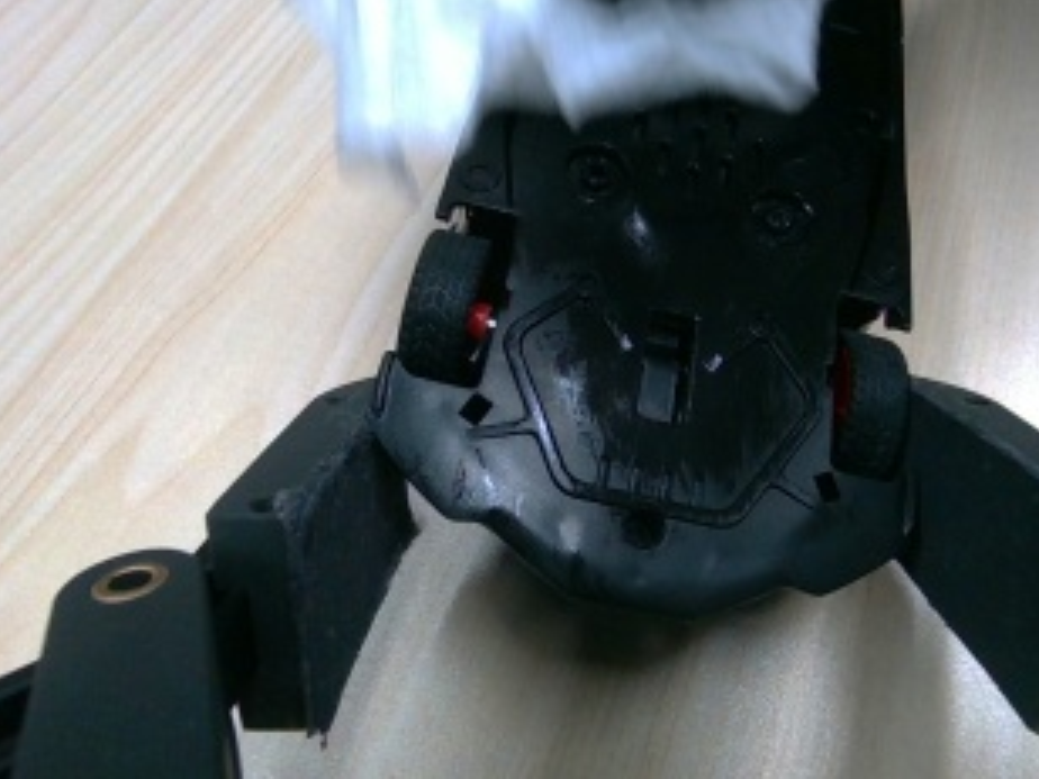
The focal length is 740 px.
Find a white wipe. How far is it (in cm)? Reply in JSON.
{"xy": [453, 42], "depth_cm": 8.5}
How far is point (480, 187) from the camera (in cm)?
9.1
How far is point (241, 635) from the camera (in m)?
0.063
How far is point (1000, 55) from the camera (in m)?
0.157
